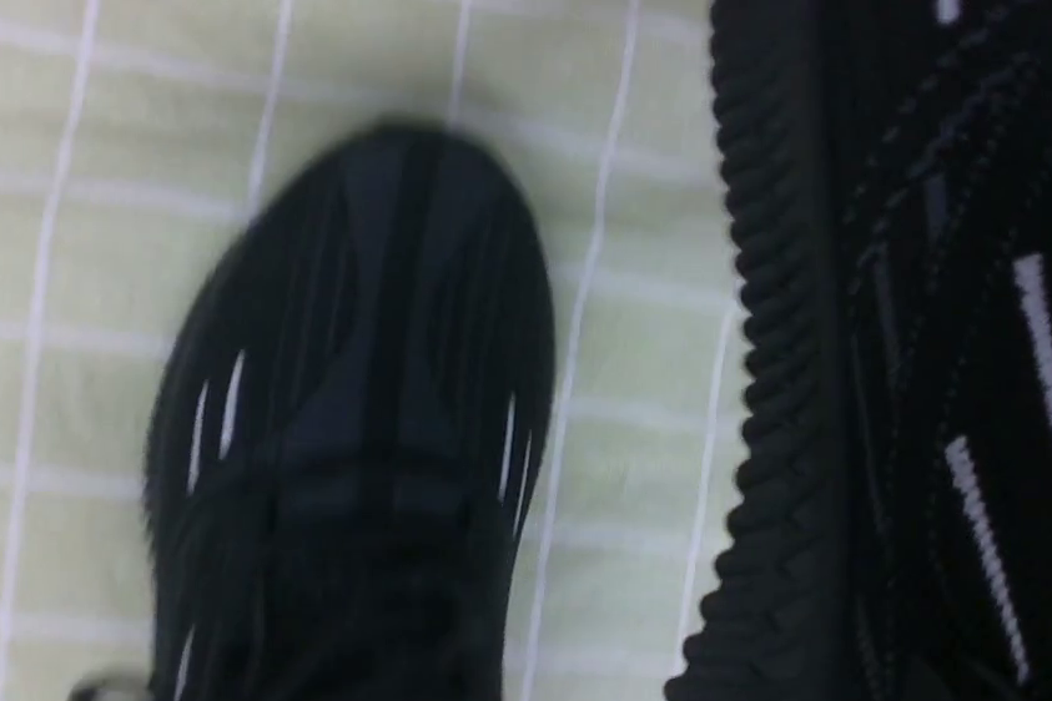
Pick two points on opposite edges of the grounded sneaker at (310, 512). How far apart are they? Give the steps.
True size ≈ 9.7 cm
Edges: (143, 498), (520, 531)
Size in the image = sqrt((520 - 143)^2 + (531 - 498)^2) = 378 px
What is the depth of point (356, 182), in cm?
27.8
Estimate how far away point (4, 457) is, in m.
0.296
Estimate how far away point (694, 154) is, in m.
0.344
